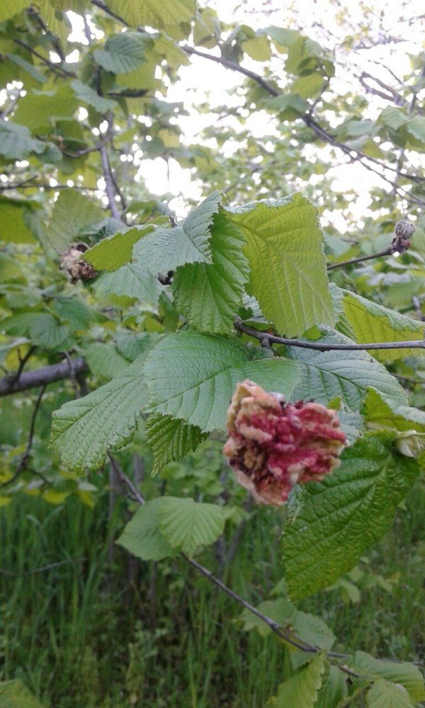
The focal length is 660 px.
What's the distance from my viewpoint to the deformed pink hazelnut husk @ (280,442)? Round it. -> 10 in
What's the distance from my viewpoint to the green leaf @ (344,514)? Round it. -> 12 in
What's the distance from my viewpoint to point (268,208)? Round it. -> 14 in
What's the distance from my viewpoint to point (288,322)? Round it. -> 14 in
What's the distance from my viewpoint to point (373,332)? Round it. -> 16 in
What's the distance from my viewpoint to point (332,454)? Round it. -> 10 in
